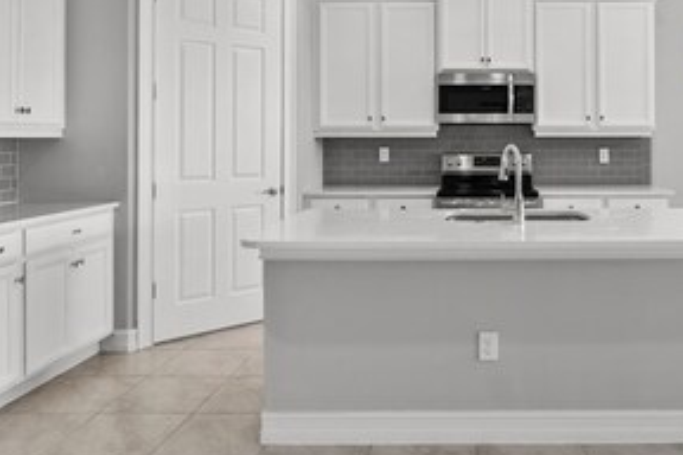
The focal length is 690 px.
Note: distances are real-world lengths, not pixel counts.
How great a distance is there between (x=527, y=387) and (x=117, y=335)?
2670 mm

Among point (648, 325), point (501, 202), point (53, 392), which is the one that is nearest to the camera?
point (648, 325)

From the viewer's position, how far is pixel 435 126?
530 cm

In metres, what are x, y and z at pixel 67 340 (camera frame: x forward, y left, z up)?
(4.10, 1.37, -0.55)

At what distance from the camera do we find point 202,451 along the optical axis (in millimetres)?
3123

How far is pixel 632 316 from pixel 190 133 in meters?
2.98

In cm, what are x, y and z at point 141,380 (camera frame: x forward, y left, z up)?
(406, 99, -77)

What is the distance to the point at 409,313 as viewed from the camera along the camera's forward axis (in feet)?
9.78

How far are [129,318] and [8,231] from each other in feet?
3.79

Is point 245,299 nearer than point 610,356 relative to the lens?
No

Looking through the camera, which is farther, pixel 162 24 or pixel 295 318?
pixel 162 24

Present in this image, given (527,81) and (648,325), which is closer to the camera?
(648,325)

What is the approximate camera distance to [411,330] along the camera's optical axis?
299 centimetres

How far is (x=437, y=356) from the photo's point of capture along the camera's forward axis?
9.78ft

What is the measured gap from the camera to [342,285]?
3.00 meters

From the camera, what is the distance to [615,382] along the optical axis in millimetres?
2828

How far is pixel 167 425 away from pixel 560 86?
3.49 m

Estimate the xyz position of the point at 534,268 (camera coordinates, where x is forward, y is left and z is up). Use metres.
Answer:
(2.83, -0.81, -0.17)

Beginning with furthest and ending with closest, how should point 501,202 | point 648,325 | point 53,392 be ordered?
1. point 501,202
2. point 53,392
3. point 648,325

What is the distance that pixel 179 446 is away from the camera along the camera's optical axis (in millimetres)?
3187

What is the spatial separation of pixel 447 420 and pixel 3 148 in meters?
3.05

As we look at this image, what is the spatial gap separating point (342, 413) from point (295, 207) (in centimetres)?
228

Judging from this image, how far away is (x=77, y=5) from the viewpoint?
4425 mm
